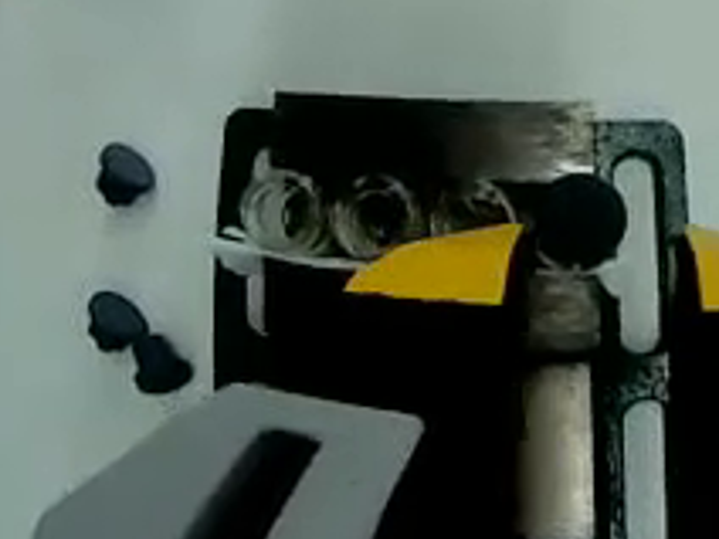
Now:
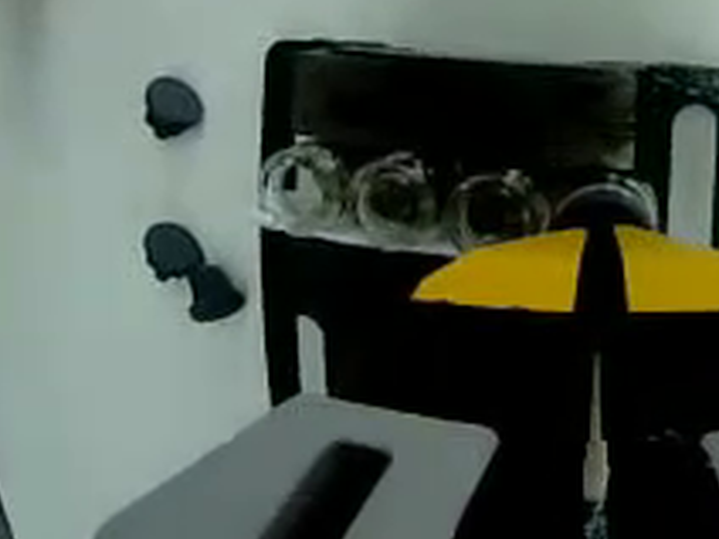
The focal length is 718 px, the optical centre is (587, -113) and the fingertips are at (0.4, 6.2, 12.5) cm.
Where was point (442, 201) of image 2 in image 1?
[426, 215]
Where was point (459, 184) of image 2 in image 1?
[438, 201]
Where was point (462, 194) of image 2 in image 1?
[439, 208]
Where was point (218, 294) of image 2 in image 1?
[163, 361]
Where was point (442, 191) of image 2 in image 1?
[425, 207]
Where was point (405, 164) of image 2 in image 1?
[384, 183]
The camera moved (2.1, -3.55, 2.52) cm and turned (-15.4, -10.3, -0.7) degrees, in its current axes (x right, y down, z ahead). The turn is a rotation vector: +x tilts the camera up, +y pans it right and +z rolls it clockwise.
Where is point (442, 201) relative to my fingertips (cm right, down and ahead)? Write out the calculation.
Match in image 1: (426, 215)
Lens distortion: large, but it has little effect on this depth
Without the rotation = (426, 215) rotated by (15.4, 10.3, 0.7) degrees = (563, -3)
Shift in y = -3 − 201 = -204 px
Pixels from centre = -3 − (-113) = 110 px
Depth = (focal length × move down − pixels from centre × move ahead) / shift = (718 × (-3.55) − 110 × 2.52) / (-204) = (-2548.9 − 277.2) / (-204) = -2826.1 / (-204) = 13.9 cm
Right of the camera ≈ -3.0 cm
Down from the camera ≈ 6.6 cm
From the fingertips = (right, down, depth) − fingertips = (-3.0, 6.6, 13.9) − (0.4, 6.2, 12.5) = (-3.4, 0.4, 1.4) cm
Between the fingers? maybe
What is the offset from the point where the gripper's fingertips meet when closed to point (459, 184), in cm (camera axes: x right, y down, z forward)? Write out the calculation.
Match in image 1: (438, 201)
Lens distortion: large, but it has little effect on this depth
Without the rotation = (438, 201) rotated by (15.4, 10.3, 0.7) degrees = (574, -14)
Shift in y = -14 − 184 = -198 px
Pixels from centre = -14 − (-113) = 99 px
Depth = (focal length × move down − pixels from centre × move ahead) / shift = (718 × (-3.55) − 99 × 2.52) / (-198) = (-2548.9 − 249.48) / (-198) = -2798.38 / (-198) = 14.1 cm
Right of the camera ≈ -2.7 cm
Down from the camera ≈ 6.3 cm
From the fingertips = (right, down, depth) − fingertips = (-2.7, 6.3, 14.1) − (0.4, 6.2, 12.5) = (-3.1, 0.1, 1.6) cm
Between the fingers? no
